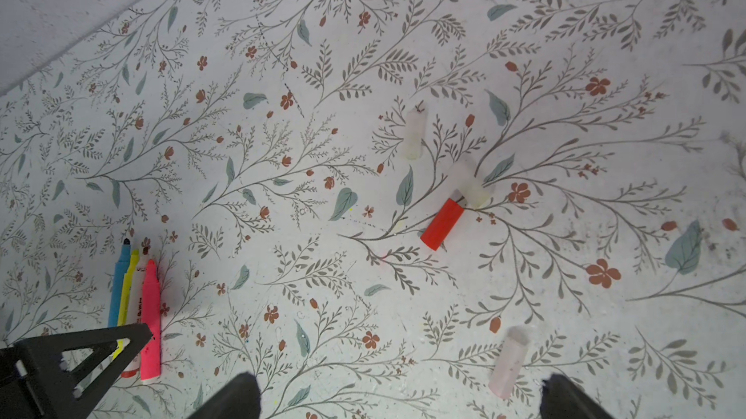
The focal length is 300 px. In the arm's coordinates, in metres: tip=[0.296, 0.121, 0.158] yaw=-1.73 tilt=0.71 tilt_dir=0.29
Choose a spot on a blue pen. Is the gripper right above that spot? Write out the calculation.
Blue pen: at (122, 266)
Where the gripper would land: (466, 322)
Offset right in the picture ~ -0.387 m
Offset up in the picture ~ 0.044 m
Picture right, in the arm's axes = (cos(yaw), sin(yaw)) = (cos(-1.73), sin(-1.73)) = (-0.159, -0.987)
Picture up, in the arm's axes = (-sin(yaw), cos(yaw)) = (0.987, -0.159)
Move = offset right * picture right + offset up * picture up = -0.387 * (-0.159, -0.987) + 0.044 * (0.987, -0.159) = (0.105, 0.375) m
Goal = tip + move = (0.296, 0.121) + (0.105, 0.375) = (0.401, 0.496) m
Distance to move = sqrt(0.105**2 + 0.375**2) = 0.389 m
Lined up (within 0.02 m)? 0.389 >= 0.02, so no
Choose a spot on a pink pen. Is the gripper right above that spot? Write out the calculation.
Pink pen: at (151, 281)
Where the gripper would land: (466, 322)
Offset right in the picture ~ -0.340 m
Offset up in the picture ~ 0.029 m
Picture right, in the arm's axes = (cos(yaw), sin(yaw)) = (cos(-1.73), sin(-1.73)) = (-0.159, -0.987)
Picture up, in the arm's axes = (-sin(yaw), cos(yaw)) = (0.987, -0.159)
Move = offset right * picture right + offset up * picture up = -0.340 * (-0.159, -0.987) + 0.029 * (0.987, -0.159) = (0.083, 0.331) m
Goal = tip + move = (0.296, 0.121) + (0.083, 0.331) = (0.379, 0.452) m
Distance to move = sqrt(0.083**2 + 0.331**2) = 0.341 m
Lined up (within 0.02 m)? 0.341 >= 0.02, so no
